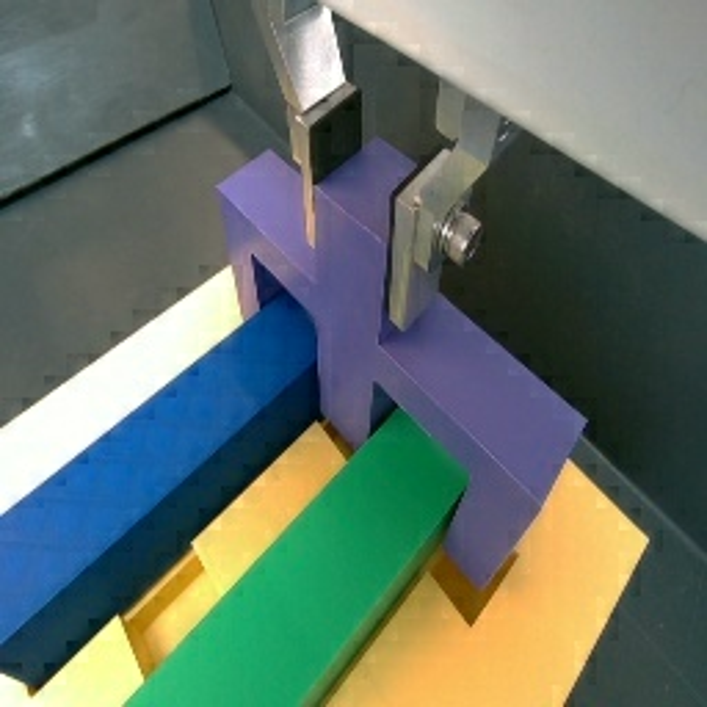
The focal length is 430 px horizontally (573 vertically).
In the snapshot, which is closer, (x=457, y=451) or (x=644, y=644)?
(x=457, y=451)

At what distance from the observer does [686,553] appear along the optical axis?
237 mm

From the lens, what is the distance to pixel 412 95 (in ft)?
0.948

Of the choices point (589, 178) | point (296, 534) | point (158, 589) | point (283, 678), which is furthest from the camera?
point (589, 178)

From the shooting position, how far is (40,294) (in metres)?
0.319

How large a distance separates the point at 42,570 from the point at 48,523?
13mm

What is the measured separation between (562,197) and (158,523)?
0.241m

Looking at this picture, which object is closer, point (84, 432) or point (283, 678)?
point (283, 678)

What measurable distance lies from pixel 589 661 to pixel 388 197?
0.662 ft

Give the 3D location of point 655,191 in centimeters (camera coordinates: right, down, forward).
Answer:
(4.6, -1.8, 6.3)

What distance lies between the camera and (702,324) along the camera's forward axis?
0.211 m

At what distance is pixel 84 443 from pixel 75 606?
6.8cm

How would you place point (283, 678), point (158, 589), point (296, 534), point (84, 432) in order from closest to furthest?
point (283, 678)
point (296, 534)
point (158, 589)
point (84, 432)

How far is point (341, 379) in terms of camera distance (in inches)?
7.29

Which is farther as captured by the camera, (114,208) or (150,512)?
(114,208)

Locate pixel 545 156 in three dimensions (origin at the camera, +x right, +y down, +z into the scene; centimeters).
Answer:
(11.4, -8.5, 24.5)

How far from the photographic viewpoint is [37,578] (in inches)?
5.76

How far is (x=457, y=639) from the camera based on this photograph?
0.548ft

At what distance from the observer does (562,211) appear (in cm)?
24.6

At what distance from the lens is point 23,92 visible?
0.370 m

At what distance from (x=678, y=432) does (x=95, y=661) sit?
289 millimetres

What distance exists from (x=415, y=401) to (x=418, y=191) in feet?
0.193

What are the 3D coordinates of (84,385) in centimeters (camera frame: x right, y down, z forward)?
(-13.4, 1.2, 21.9)
